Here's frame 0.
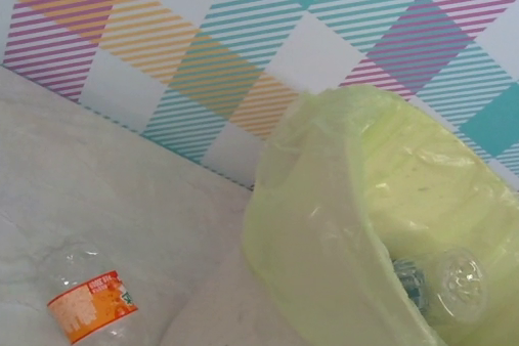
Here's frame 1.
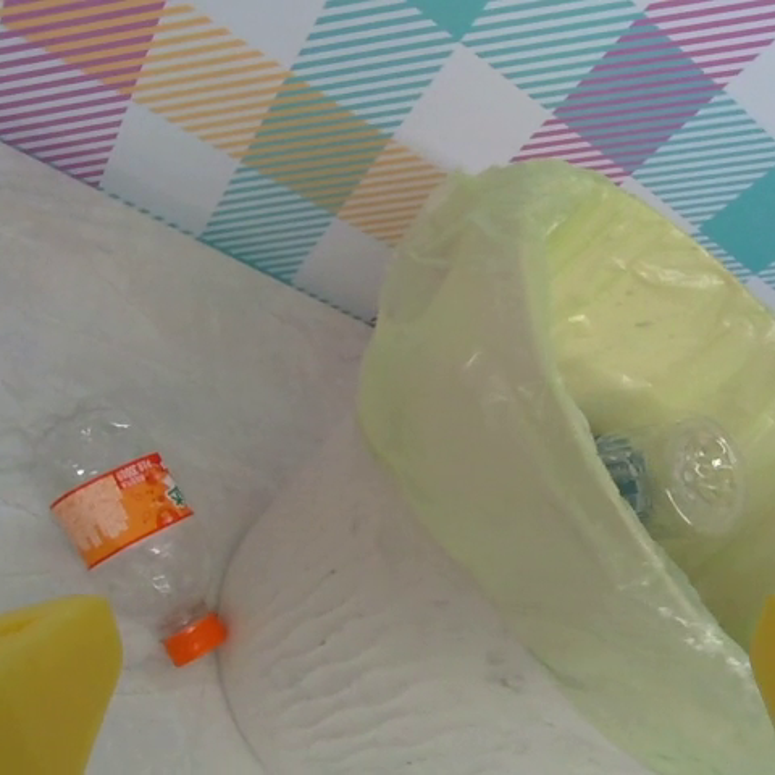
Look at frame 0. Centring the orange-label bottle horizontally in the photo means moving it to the right.
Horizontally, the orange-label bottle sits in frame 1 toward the left.
